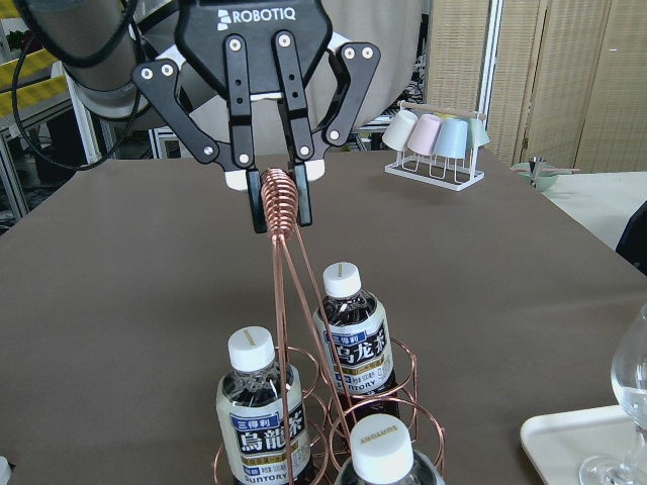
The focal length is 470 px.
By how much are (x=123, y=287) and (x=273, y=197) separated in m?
0.631

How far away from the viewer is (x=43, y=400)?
1.856 feet

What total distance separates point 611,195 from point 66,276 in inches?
54.64

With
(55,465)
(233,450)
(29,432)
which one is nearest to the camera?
(233,450)

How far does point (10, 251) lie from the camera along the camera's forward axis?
0.916 m

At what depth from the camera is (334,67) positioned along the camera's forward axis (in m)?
0.267

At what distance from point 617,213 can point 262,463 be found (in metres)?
1.225

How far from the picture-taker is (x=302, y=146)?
0.842ft

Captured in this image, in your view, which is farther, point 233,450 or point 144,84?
point 233,450

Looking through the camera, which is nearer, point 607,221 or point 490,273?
point 490,273

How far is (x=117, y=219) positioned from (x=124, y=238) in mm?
111

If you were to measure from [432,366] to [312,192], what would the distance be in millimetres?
632

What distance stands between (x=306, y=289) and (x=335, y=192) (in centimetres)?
42.4

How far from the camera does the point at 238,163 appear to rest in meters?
0.250

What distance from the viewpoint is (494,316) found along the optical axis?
68.7 centimetres

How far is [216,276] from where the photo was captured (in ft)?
2.653

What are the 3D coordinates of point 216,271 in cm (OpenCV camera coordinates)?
(-19.0, 5.3, 82.3)

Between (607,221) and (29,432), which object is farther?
(607,221)

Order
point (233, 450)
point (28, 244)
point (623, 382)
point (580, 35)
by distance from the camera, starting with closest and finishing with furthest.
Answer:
point (233, 450) < point (623, 382) < point (28, 244) < point (580, 35)

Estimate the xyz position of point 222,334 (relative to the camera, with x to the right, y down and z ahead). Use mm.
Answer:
(-145, 134, 668)

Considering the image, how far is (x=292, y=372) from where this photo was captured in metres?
0.341

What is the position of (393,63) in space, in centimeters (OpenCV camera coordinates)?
(28.1, -72.4, 190.0)

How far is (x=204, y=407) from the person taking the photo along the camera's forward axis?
549mm
